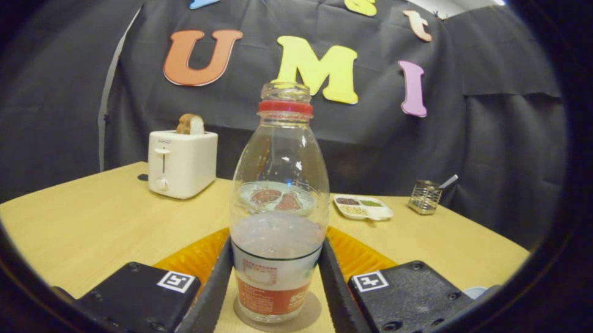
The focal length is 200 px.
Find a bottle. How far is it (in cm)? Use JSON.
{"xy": [281, 179], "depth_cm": 10.0}
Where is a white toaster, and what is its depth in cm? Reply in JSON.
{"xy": [183, 153], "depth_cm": 39.3}
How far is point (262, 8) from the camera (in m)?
0.673
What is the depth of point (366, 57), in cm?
71.9
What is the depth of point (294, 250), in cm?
9.7
